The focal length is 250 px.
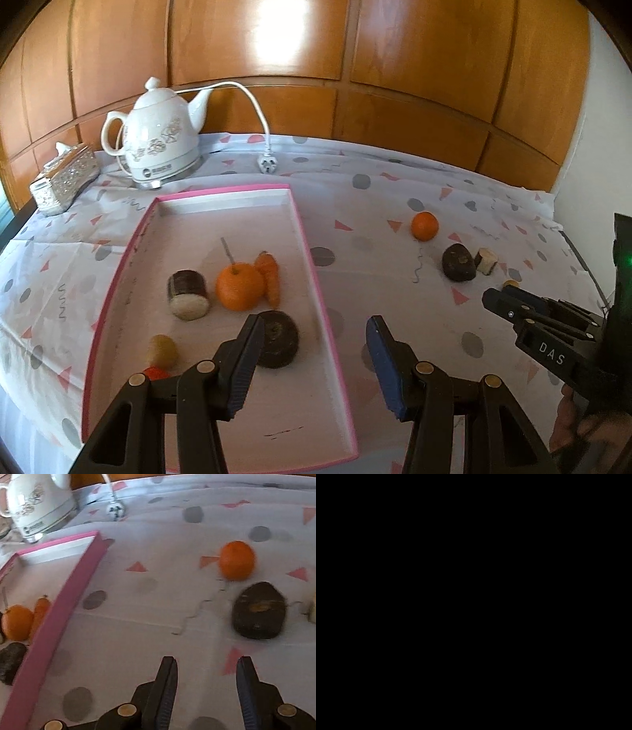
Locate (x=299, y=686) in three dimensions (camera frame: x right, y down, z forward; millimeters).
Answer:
(96, 61, 144)

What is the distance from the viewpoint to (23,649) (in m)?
0.208

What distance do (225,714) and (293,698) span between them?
0.048 metres

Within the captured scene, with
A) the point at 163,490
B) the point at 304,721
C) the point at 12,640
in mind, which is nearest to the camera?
the point at 304,721

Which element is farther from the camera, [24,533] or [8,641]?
[24,533]

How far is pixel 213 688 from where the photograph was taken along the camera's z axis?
16.3 cm

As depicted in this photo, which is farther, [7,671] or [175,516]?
[175,516]

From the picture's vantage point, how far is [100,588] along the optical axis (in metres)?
0.276

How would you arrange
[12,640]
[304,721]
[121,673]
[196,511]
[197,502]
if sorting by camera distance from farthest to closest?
1. [197,502]
2. [196,511]
3. [12,640]
4. [121,673]
5. [304,721]

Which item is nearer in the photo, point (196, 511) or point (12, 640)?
point (12, 640)

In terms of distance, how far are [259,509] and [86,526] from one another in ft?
0.885

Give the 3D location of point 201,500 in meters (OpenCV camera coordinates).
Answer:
(0.068, -0.168, 0.380)

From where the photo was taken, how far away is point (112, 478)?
1.698ft

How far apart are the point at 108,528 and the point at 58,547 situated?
0.083 metres

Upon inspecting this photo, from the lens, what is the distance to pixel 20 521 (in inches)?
17.79

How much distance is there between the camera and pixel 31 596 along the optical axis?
30.6 centimetres

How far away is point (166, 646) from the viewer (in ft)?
0.653

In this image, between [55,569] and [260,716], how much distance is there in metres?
0.334

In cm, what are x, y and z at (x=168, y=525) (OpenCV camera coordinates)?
(1.3, -10.8, 33.9)

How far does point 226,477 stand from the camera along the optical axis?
1.315 ft

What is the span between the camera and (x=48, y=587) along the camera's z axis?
31.0cm

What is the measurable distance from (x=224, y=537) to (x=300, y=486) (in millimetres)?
215

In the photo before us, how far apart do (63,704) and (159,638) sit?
99 millimetres
